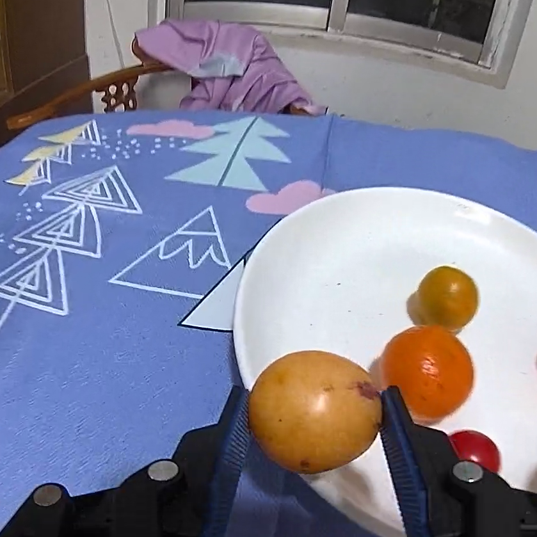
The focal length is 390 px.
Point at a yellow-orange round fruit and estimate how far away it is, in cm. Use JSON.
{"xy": [314, 410], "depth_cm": 10.3}
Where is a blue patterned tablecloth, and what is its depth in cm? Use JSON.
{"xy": [96, 365], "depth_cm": 18.9}
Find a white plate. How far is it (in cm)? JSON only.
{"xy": [359, 244], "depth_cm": 26.4}
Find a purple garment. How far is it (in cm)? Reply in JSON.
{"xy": [231, 64], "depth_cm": 78.3}
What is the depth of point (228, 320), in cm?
22.1
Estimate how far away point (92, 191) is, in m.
0.291
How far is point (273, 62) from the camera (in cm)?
80.8
